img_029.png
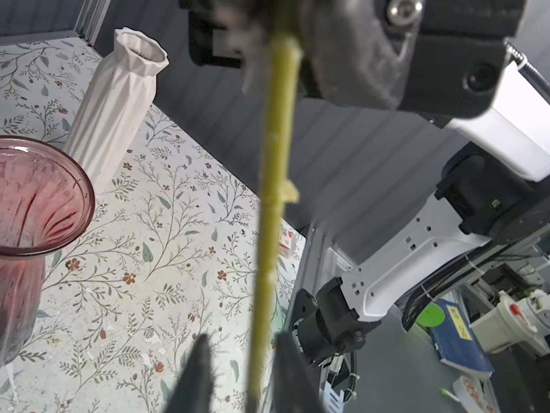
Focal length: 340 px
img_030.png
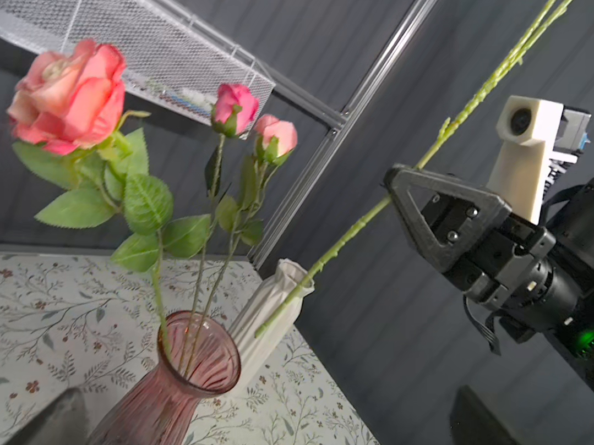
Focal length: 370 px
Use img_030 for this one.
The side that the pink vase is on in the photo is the left.
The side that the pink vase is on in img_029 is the left.
